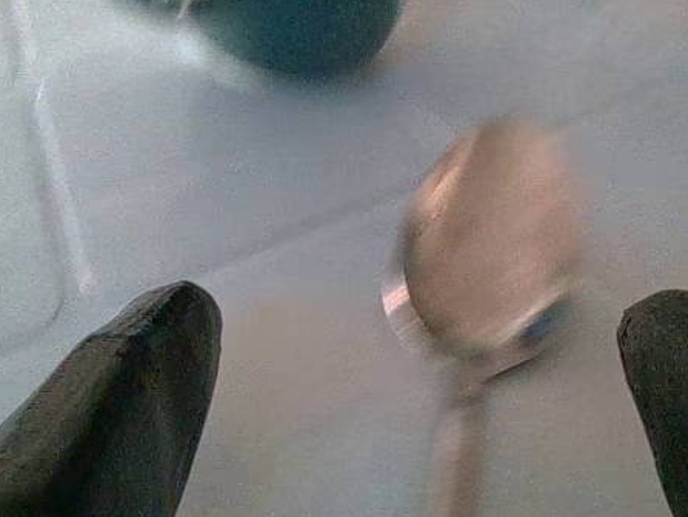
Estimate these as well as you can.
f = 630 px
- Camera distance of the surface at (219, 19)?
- about 7.5 in
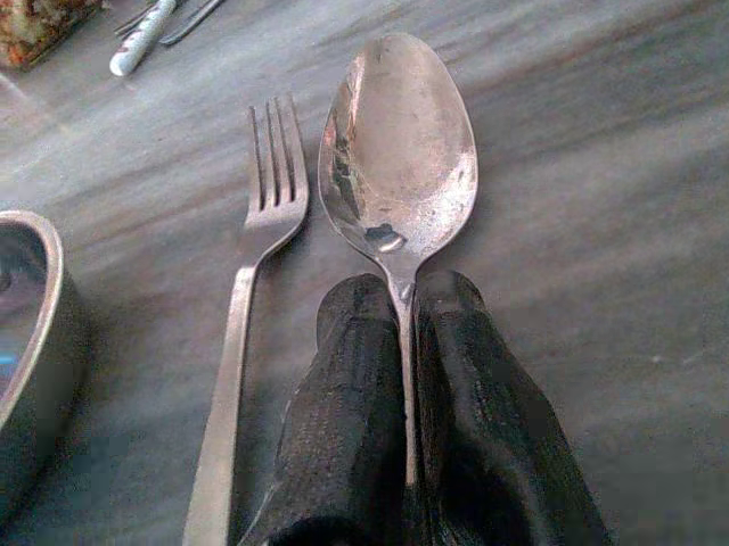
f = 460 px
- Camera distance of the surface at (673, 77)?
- about 4.4 in
